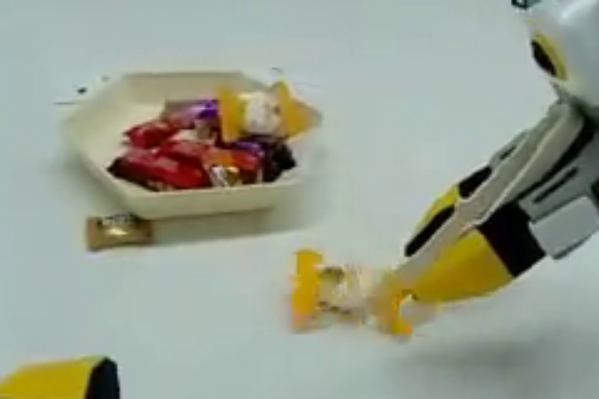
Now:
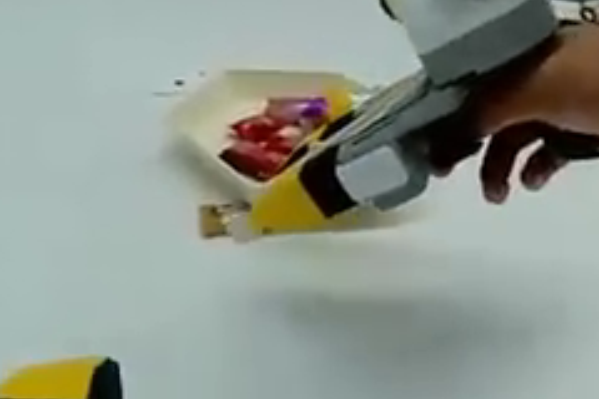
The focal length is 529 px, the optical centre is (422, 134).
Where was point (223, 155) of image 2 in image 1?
[112, 164]
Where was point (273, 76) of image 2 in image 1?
[173, 78]
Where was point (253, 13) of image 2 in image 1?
[167, 14]
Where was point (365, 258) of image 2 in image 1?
[254, 266]
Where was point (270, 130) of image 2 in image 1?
[164, 136]
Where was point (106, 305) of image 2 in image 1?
out of view
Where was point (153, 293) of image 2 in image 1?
[39, 311]
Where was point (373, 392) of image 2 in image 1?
out of view
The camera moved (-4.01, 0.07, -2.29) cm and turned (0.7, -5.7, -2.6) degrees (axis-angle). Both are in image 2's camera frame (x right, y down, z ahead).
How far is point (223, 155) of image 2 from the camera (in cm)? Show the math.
Match in image 1: (112, 164)
Lens distortion: too large to triangulate
Depth ≈ 39.0 cm
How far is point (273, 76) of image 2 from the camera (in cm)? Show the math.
Match in image 1: (173, 78)
Lens distortion: too large to triangulate
Depth ≈ 50.0 cm
